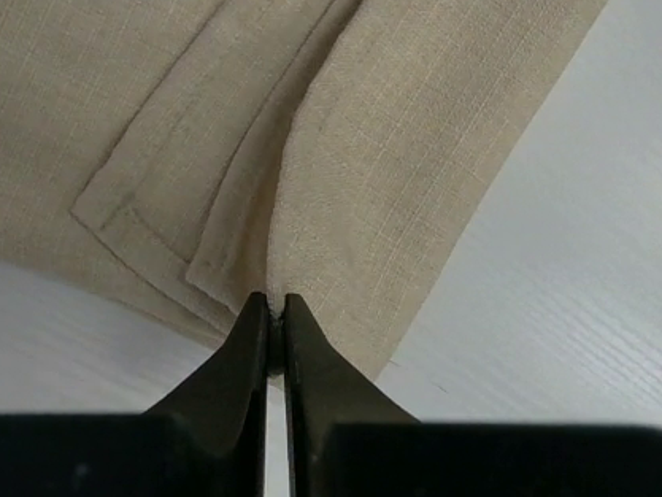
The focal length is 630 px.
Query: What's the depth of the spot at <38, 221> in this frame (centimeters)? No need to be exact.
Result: 16 cm
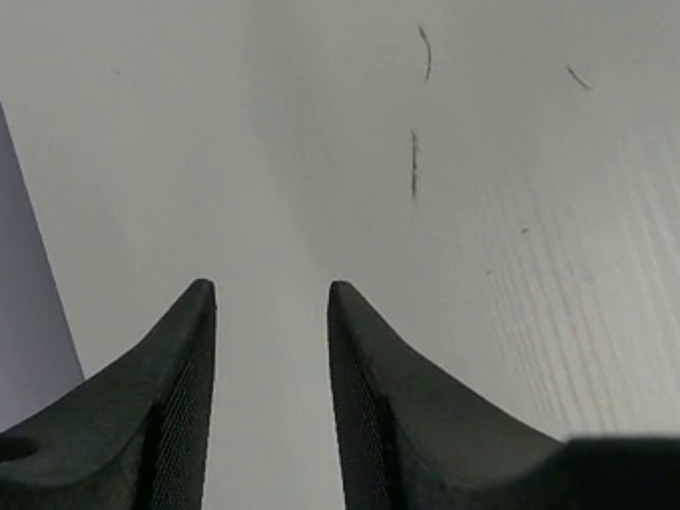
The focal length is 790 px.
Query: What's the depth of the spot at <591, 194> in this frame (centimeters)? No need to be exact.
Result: 27 cm
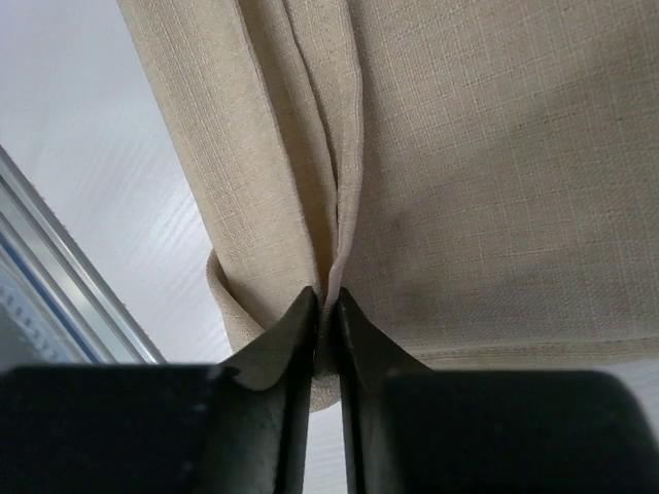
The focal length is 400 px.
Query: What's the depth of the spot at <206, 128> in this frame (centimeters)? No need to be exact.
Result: 15 cm
